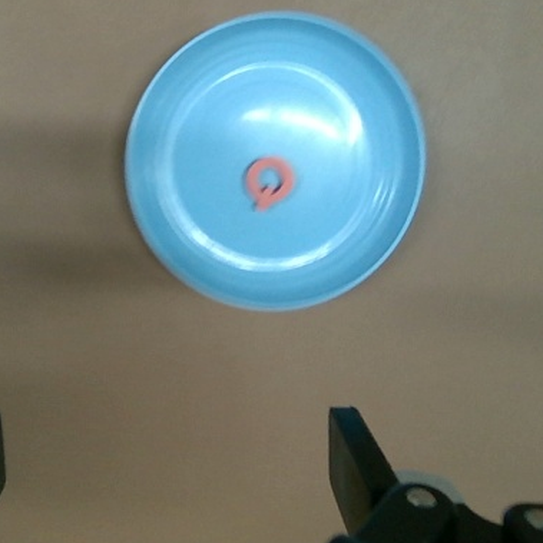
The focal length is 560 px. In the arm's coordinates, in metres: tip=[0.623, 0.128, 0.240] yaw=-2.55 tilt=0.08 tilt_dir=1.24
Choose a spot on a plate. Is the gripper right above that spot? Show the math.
Plate: at (344, 111)
Where the gripper would land: (205, 245)
Error right in the picture ≈ 0.096 m
Error up in the picture ≈ 0.092 m
Picture right, in the arm's axes = (cos(yaw), sin(yaw)) = (cos(-2.55), sin(-2.55)) = (-0.830, -0.558)
Picture up, in the arm's axes = (-sin(yaw), cos(yaw)) = (0.558, -0.830)
Move = error right × picture right + error up × picture up = 0.096 × (-0.830, -0.558) + 0.092 × (0.558, -0.830) = (-0.028, -0.130) m
Target = tip + move = (0.623, 0.128) + (-0.028, -0.130) = (0.595, -0.002) m
Length of the move = √((-0.028)² + (-0.130)²) = 0.133 m
Lined up (within 0.02 m)? 0.133 ≥ 0.02, so no
